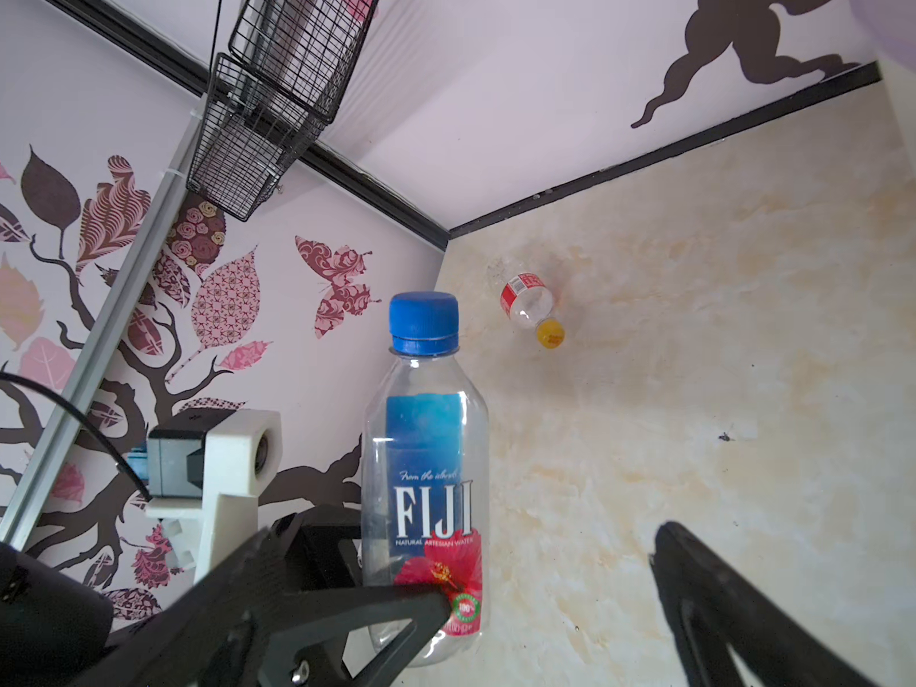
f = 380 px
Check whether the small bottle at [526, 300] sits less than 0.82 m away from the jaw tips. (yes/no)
Yes.
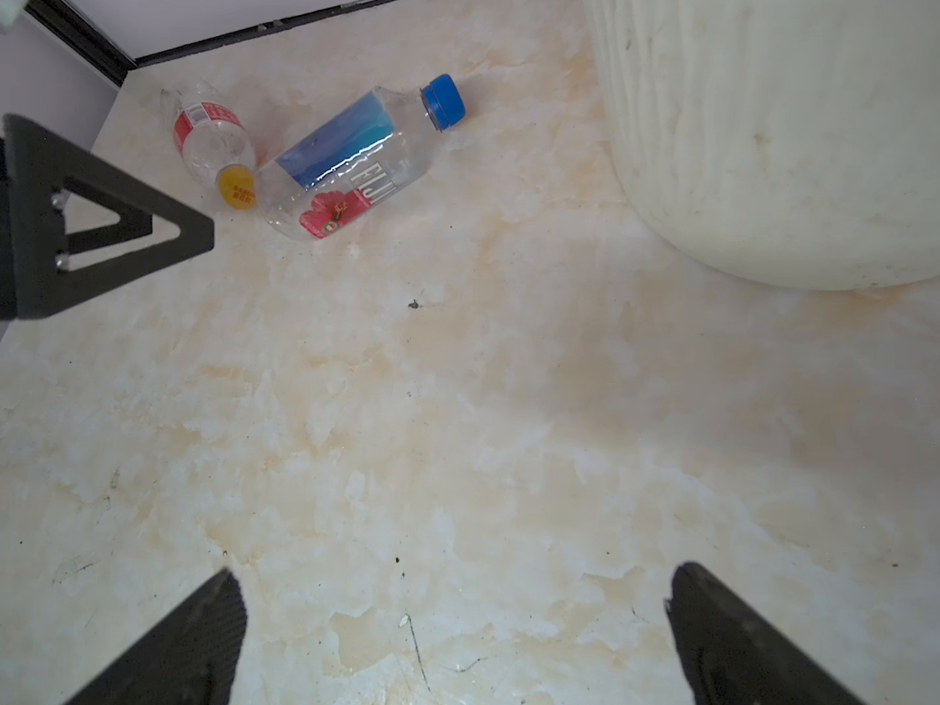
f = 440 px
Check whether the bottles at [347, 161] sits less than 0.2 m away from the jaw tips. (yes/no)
No.
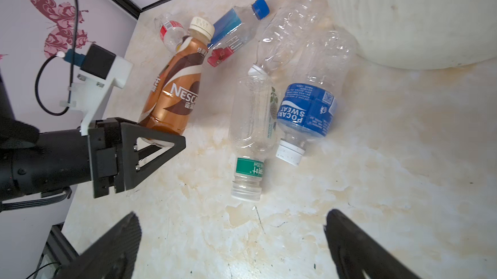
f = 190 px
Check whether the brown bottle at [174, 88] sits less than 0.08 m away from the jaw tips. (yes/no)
No.
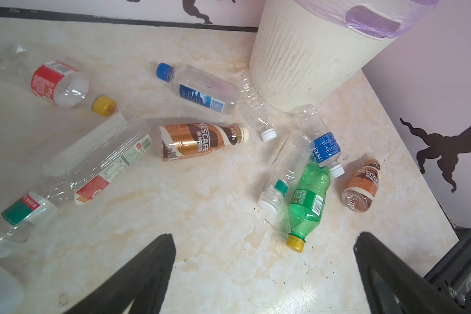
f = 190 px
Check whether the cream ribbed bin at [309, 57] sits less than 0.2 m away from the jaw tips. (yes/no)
No.
